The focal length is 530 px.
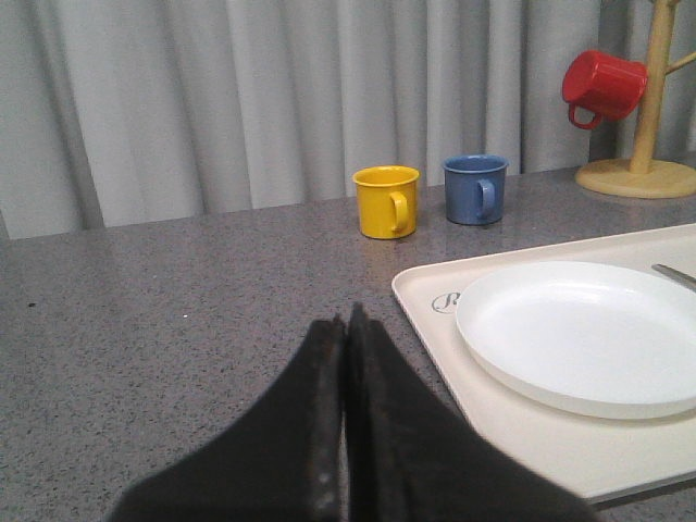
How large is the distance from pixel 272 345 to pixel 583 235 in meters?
0.369

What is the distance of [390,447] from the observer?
0.231ft

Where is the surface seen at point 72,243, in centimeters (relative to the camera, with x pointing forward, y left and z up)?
(70.4, 36.2, -0.8)

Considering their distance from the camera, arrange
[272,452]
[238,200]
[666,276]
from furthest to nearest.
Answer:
[238,200] → [666,276] → [272,452]

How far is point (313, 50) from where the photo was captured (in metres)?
0.729

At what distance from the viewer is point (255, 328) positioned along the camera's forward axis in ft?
1.509

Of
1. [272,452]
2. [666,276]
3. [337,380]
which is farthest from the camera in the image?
[666,276]

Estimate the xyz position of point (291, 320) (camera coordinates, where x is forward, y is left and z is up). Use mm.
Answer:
(469, 50, -73)

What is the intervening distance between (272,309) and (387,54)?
0.430 metres

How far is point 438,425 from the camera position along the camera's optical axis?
7.6cm

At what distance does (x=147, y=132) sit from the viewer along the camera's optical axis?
71.3 centimetres

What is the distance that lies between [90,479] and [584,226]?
540 mm

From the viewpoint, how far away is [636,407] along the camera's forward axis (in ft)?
1.018

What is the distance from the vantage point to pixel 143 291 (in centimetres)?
54.8

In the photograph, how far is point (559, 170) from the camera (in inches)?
32.78

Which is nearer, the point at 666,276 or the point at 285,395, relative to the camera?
the point at 285,395

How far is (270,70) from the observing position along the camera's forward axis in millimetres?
714

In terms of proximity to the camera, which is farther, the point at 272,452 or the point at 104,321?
the point at 104,321

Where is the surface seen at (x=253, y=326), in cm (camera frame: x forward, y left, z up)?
(46.4, 8.3, -7.8)

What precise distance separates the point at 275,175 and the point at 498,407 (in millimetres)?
511

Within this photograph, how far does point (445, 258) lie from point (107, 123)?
1.542 ft

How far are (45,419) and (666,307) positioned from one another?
1.521ft

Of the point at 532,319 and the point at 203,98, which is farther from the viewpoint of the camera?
the point at 203,98
